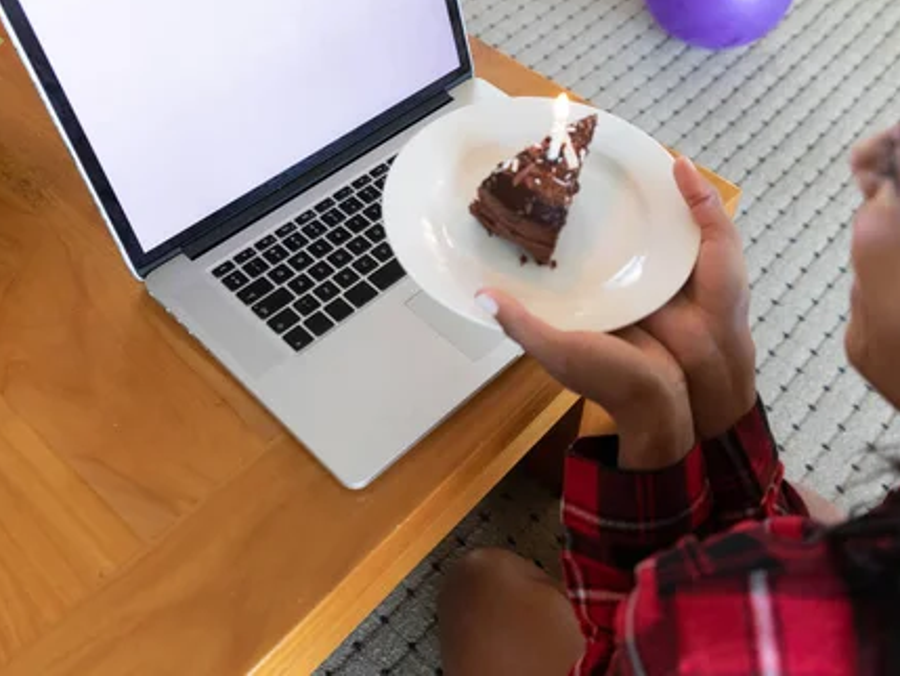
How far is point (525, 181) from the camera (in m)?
0.771
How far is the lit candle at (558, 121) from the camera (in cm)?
82.4
